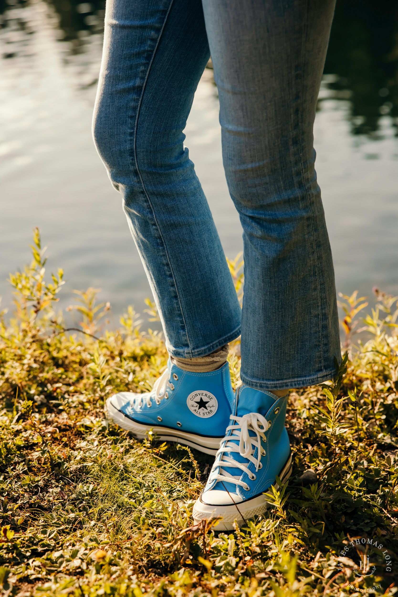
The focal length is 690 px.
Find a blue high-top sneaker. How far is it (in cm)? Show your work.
Pixel: (248, 460)
Opposite edges: (220, 529), (273, 394)
Size in the image = √((273 - 220)² + (529 - 394)²) = 145 px
Actual size ≈ 22.2 cm
Depth = focal length × actual size / size in the image = 690 × 22.2 / 145 = 105.6 cm
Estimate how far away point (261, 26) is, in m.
0.890
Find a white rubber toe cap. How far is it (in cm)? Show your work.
Pixel: (219, 498)
Opposite edges: (200, 497), (241, 498)
Size in the image = √((241 - 200)² + (498 - 497)²) = 41 px
Actual size ≈ 6.0 cm
Depth = focal length × actual size / size in the image = 690 × 6.0 / 41 = 101.0 cm
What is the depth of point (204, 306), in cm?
114.9
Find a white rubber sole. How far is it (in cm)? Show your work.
Pixel: (163, 432)
Opposite edges: (108, 415), (217, 449)
Size in the image = √((217 - 108)² + (449 - 415)²) = 114 px
Actual size ≈ 20.2 cm
Depth = focal length × actual size / size in the image = 690 × 20.2 / 114 = 122.3 cm
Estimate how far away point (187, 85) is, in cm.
109.4
